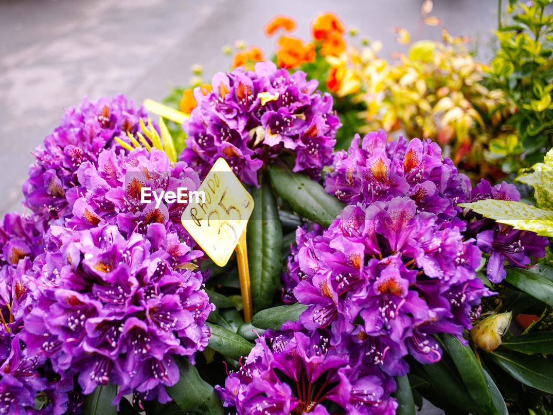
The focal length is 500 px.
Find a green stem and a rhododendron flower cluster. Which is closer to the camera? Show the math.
Green stem: at (500, 6), depth ≈ 55.9 cm
Rhododendron flower cluster: at (431, 193), depth ≈ 34.3 cm
Compare the depths: 34.3 < 55.9
Answer: rhododendron flower cluster
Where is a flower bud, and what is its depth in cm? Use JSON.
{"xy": [491, 331], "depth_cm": 33.4}
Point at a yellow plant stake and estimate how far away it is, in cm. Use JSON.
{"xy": [223, 222], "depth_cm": 35.4}
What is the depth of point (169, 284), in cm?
31.0
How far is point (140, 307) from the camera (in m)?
0.29
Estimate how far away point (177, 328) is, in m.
0.30
